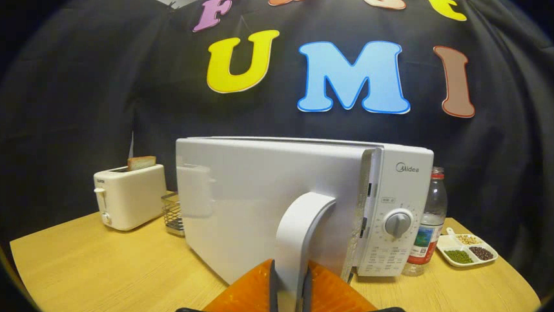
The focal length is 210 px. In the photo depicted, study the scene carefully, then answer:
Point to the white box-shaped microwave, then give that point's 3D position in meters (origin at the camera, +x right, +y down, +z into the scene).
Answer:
(398,196), at (0.159, 0.057, 0.240)

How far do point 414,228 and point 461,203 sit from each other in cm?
49.5

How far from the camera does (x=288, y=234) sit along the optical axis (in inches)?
4.36

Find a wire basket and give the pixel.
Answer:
[172,214]

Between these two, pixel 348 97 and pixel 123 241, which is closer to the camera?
pixel 123 241

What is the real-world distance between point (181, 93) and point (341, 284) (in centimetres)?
92.5

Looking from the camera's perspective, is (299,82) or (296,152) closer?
(296,152)

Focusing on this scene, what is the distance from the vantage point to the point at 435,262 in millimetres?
283

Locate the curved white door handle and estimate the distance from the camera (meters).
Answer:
(300,240), 0.105 meters

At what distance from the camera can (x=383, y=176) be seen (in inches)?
9.62

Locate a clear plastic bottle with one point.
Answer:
(430, 221)

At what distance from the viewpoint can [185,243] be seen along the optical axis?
1.308 ft

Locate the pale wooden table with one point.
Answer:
[97,279]

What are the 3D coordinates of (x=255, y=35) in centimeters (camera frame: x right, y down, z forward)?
(-9.3, -55.0, 70.9)

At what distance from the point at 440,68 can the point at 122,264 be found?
1.044m

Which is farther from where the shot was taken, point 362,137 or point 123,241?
point 362,137

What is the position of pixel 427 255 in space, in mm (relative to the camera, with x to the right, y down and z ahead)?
(256, 187, 254)

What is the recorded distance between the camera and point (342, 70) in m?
0.597

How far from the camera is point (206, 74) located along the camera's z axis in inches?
30.29

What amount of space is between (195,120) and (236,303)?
81.2 centimetres

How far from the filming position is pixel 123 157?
2.794 ft

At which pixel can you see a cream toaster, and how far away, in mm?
[130, 196], 422 mm

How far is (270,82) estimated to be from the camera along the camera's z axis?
68.5 centimetres
